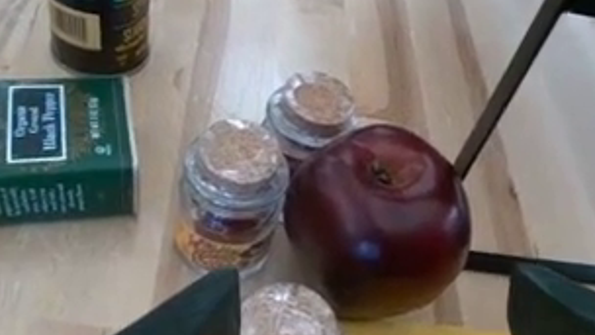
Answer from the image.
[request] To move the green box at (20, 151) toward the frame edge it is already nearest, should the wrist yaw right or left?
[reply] right
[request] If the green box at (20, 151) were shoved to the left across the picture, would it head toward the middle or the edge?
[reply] the edge
